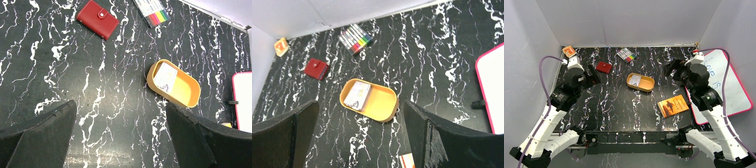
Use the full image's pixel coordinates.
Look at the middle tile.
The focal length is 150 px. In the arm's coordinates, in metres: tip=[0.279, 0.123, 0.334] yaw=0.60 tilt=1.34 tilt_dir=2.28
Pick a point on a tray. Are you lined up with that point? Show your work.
Tray: at (380, 105)
Spot straight below the gripper: (413, 137)
Gap right in the image ≈ -0.086 m
Gap up in the image ≈ 0.103 m
Image right, in the arm's axes = (cos(yaw), sin(yaw)) = (cos(0.60), sin(0.60)) = (0.825, 0.565)
Image up, in the arm's axes = (-sin(yaw), cos(yaw)) = (-0.565, 0.825)
Move = gap right × image right + gap up × image up = -0.086 × (0.825, 0.565) + 0.103 × (-0.565, 0.825) = (-0.129, 0.036) m
Goal = tip + move = (0.279, 0.123) + (-0.129, 0.036) = (0.150, 0.159) m
Length of the move = √((-0.129)² + 0.036²) = 0.134 m
Lined up (within 0.02 m)? 0.134 ≥ 0.02, so no
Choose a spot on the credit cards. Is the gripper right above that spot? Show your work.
Credit cards: at (356, 95)
Spot straight below the gripper: (413, 137)
Gap right in the image ≈ -0.157 m
Gap up in the image ≈ 0.139 m
Image right, in the arm's axes = (cos(yaw), sin(yaw)) = (cos(0.60), sin(0.60)) = (0.825, 0.565)
Image up, in the arm's axes = (-sin(yaw), cos(yaw)) = (-0.565, 0.825)
Move = gap right × image right + gap up × image up = -0.157 × (0.825, 0.565) + 0.139 × (-0.565, 0.825) = (-0.208, 0.026) m
Goal = tip + move = (0.279, 0.123) + (-0.208, 0.026) = (0.071, 0.149) m
Length of the move = √((-0.208)² + 0.026²) = 0.210 m
Lined up (within 0.02 m)? 0.210 ≥ 0.02, so no
